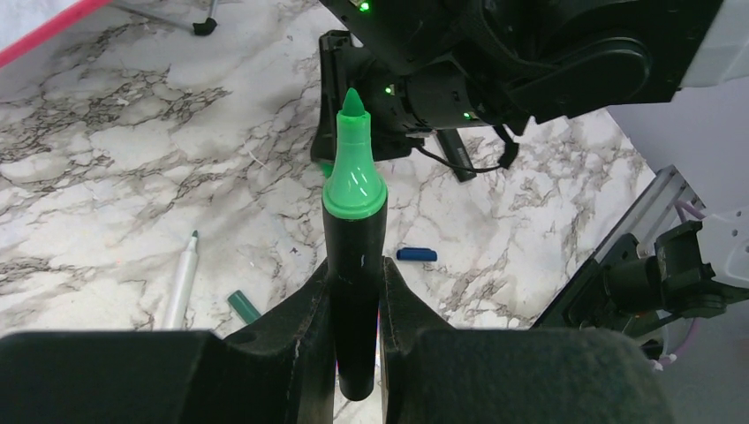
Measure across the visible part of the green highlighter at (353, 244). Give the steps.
Real size: about 1.5 cm
Endpoints: (326, 244), (383, 244)
Size in pixels = 383 - 326 = 57 px
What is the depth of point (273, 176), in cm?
36.0
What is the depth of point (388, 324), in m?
0.08
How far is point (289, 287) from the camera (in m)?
0.33
